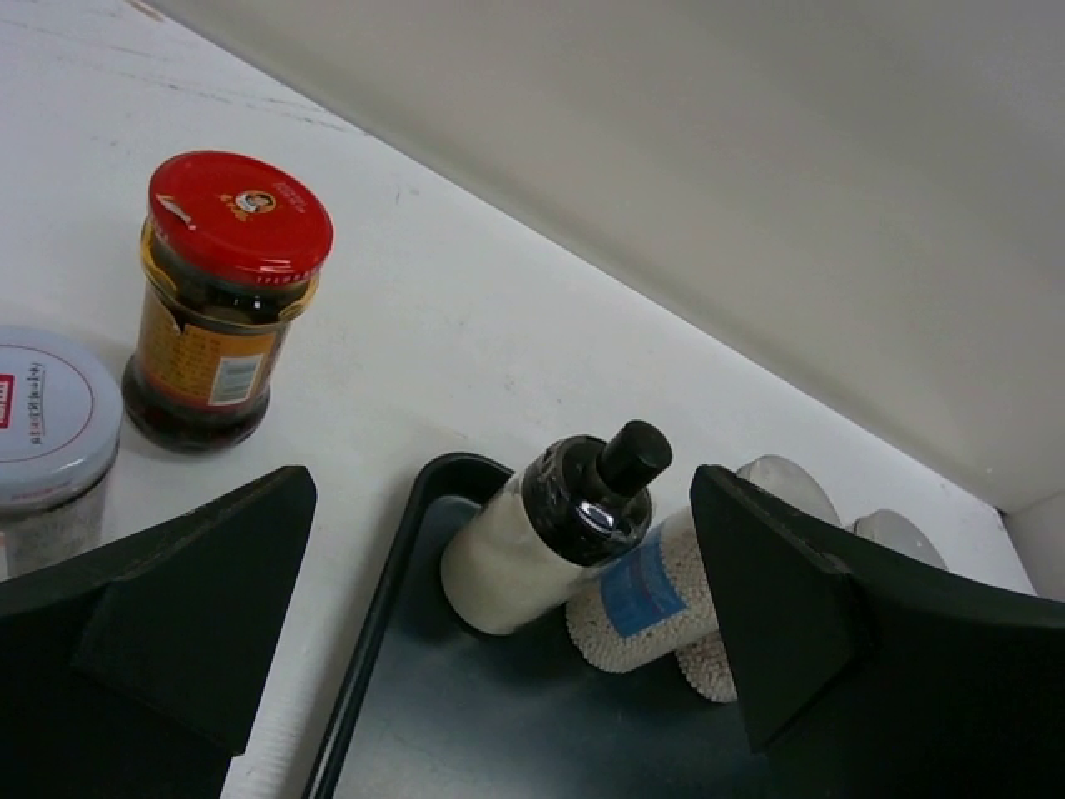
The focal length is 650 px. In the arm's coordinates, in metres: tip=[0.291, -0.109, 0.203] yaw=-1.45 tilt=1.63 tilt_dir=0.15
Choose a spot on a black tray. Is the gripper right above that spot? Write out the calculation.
Black tray: at (463, 714)
Where the gripper would land: (270, 716)
Error right in the picture ≈ 0.089 m
Error up in the picture ≈ 0.015 m
Picture right, in the arm's axes = (cos(yaw), sin(yaw)) = (cos(-1.45), sin(-1.45)) = (0.121, -0.993)
Picture up, in the arm's axes = (-sin(yaw), cos(yaw)) = (0.993, 0.121)
Move = error right · picture right + error up · picture up = 0.089 · (0.121, -0.993) + 0.015 · (0.993, 0.121) = (0.026, -0.087) m
Goal = tip + move = (0.291, -0.109) + (0.026, -0.087) = (0.317, -0.196) m
Distance to move = √(0.026² + (-0.087)²) = 0.091 m
Lined up (within 0.02 m)? 0.091 ≥ 0.02, so no
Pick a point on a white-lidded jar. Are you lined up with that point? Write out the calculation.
White-lidded jar: at (60, 398)
Where the gripper would land: (270, 716)
Error right in the picture ≈ -0.107 m
Error up in the picture ≈ 0.053 m
Picture right, in the arm's axes = (cos(yaw), sin(yaw)) = (cos(-1.45), sin(-1.45)) = (0.121, -0.993)
Picture up, in the arm's axes = (-sin(yaw), cos(yaw)) = (0.993, 0.121)
Move = error right · picture right + error up · picture up = -0.107 · (0.121, -0.993) + 0.053 · (0.993, 0.121) = (0.040, 0.113) m
Goal = tip + move = (0.291, -0.109) + (0.040, 0.113) = (0.331, 0.004) m
Distance to move = √(0.040² + 0.113²) = 0.120 m
Lined up (within 0.02 m)? 0.120 ≥ 0.02, so no
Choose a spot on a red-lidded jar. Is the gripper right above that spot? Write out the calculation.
Red-lidded jar: at (235, 237)
Where the gripper would land: (270, 716)
Error right in the picture ≈ -0.079 m
Error up in the picture ≈ 0.111 m
Picture right, in the arm's axes = (cos(yaw), sin(yaw)) = (cos(-1.45), sin(-1.45)) = (0.121, -0.993)
Picture up, in the arm's axes = (-sin(yaw), cos(yaw)) = (0.993, 0.121)
Move = error right · picture right + error up · picture up = -0.079 · (0.121, -0.993) + 0.111 · (0.993, 0.121) = (0.101, 0.092) m
Goal = tip + move = (0.291, -0.109) + (0.101, 0.092) = (0.392, -0.017) m
Distance to move = √(0.101² + 0.092²) = 0.137 m
Lined up (within 0.02 m)? 0.137 ≥ 0.02, so no
